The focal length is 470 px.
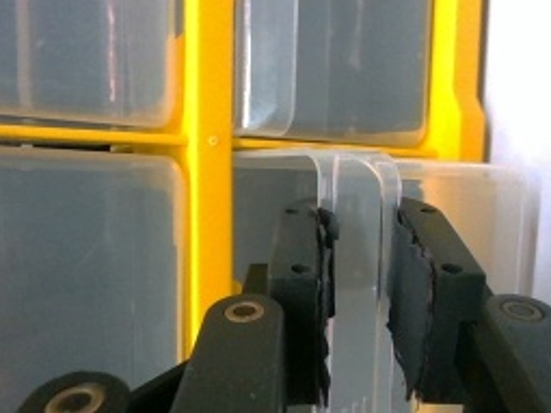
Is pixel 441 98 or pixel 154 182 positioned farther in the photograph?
pixel 441 98

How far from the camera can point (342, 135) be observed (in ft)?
0.510

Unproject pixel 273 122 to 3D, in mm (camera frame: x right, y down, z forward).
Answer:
(0, -23, 133)

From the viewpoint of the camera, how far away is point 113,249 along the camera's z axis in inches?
4.86

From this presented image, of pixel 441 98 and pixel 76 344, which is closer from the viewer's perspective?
pixel 76 344

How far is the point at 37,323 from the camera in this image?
0.116 meters

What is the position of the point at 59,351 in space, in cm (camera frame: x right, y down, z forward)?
(-5.1, 3.5, 11.5)

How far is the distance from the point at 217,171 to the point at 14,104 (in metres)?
0.049

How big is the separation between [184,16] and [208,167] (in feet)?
0.133

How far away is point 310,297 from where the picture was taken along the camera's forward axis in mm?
75

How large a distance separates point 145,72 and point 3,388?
80 mm

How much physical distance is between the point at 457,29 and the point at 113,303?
0.146m

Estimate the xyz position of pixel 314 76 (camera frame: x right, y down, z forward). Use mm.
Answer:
(12, -41, 148)

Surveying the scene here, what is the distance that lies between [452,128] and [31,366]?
147mm

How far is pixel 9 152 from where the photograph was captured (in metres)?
0.112

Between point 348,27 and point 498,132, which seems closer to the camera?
point 348,27

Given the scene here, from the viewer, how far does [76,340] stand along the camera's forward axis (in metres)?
0.121

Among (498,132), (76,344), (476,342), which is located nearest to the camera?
(476,342)

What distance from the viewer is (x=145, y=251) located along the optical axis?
5.01 inches

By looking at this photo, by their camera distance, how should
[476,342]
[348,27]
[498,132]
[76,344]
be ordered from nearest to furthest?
[476,342], [76,344], [348,27], [498,132]

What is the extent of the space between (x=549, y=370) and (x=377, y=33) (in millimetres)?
131

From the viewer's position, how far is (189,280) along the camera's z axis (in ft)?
0.428

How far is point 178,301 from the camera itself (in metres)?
0.131
